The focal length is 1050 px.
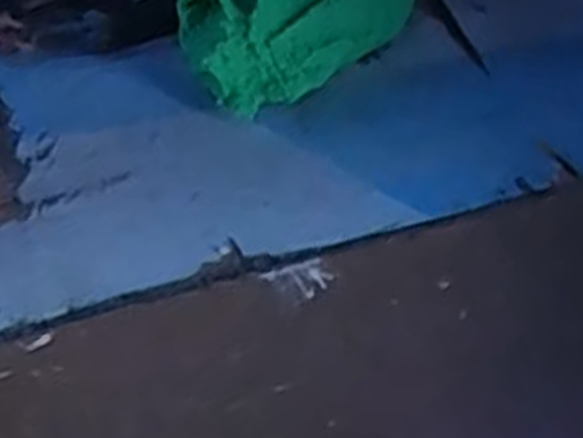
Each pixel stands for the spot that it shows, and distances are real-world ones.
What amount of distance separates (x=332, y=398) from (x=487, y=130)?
0.14m

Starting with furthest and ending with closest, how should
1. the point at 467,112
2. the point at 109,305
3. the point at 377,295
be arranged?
the point at 467,112
the point at 377,295
the point at 109,305

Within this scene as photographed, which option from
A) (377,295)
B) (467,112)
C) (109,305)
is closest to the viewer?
(109,305)

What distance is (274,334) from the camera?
1.429 feet

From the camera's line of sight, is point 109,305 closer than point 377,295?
Yes

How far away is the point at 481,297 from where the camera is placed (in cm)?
46.9

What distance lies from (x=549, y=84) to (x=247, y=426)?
21.8 cm

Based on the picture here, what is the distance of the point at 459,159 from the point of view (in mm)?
462

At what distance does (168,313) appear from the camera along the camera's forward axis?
405 millimetres

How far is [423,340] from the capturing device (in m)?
0.47

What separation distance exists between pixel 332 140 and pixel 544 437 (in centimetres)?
21.6

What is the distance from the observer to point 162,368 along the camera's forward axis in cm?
42.6

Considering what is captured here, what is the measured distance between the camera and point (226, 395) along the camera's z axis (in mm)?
450

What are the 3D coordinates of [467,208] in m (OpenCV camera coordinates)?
(0.073, -0.004, 0.433)

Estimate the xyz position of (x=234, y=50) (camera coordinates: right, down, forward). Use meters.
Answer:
(-0.025, -0.074, 0.472)

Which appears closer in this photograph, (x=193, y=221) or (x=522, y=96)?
(x=193, y=221)

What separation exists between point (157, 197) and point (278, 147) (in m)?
0.06

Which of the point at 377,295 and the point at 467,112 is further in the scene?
the point at 467,112

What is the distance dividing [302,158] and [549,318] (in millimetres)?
143

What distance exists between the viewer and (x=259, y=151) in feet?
1.55

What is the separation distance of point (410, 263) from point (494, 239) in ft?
0.13

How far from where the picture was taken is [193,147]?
474mm

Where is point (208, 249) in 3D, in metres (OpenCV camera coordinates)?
(-0.033, 0.013, 0.421)
